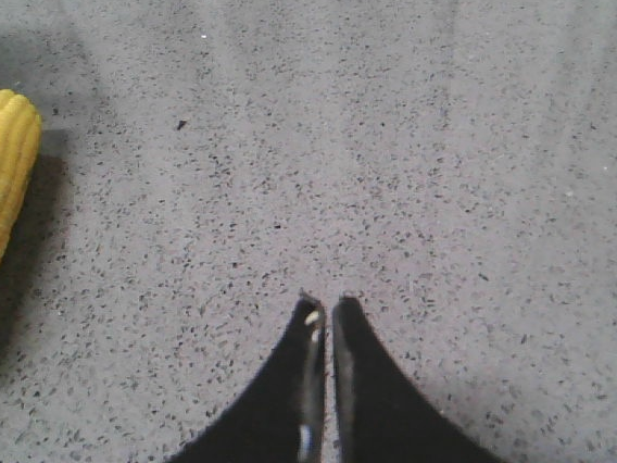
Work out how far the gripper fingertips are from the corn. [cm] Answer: 21.2cm.
